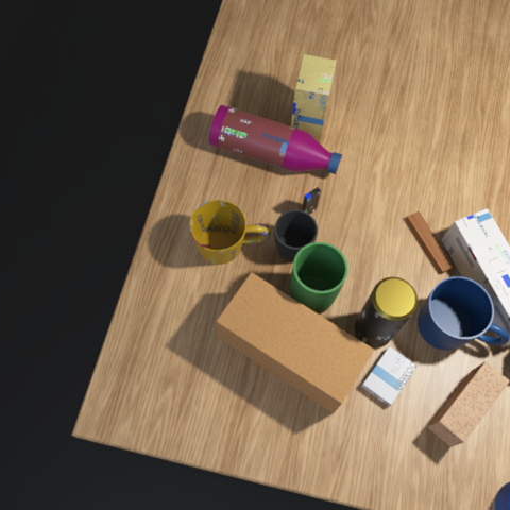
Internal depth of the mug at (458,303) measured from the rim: 68mm
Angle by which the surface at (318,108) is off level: 90°
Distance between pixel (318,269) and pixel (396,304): 154mm
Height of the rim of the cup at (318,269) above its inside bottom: 98mm
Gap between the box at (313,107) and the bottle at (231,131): 6mm
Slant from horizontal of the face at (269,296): 0°
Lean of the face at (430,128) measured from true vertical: 90°
